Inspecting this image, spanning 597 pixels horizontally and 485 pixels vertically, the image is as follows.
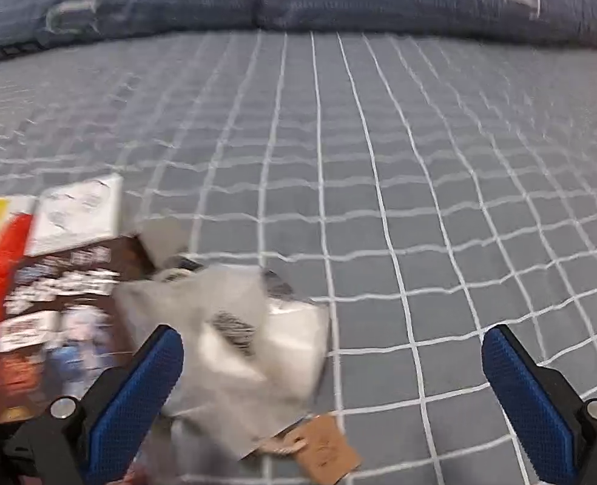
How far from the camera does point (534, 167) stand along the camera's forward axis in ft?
1.098

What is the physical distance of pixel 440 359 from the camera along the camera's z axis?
209 millimetres

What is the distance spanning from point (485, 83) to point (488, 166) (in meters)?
0.277

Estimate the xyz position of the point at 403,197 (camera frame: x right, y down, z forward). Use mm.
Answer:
(88, -38, 305)

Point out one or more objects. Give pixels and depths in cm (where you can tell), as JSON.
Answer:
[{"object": "brown tag", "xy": [327, 451], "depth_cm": 17.2}, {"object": "crumpled clear wrapper", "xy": [245, 339]}, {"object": "box", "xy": [54, 318], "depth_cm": 16.6}]

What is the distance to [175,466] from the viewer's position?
0.160 metres

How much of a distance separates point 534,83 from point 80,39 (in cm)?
93.6

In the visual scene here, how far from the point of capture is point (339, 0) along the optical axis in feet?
1.915

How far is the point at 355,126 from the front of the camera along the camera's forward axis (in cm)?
38.7

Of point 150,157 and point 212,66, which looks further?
point 212,66

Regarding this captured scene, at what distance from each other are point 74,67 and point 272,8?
1.291 ft

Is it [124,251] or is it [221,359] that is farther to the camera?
[124,251]

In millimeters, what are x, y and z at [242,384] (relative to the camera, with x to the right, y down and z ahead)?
(-28, 69, 171)

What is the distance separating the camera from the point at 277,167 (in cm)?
33.0

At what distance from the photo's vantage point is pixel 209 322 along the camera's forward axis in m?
0.175

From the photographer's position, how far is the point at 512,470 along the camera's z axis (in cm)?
15.4

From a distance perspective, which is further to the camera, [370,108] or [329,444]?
[370,108]

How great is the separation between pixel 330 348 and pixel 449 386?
0.247ft
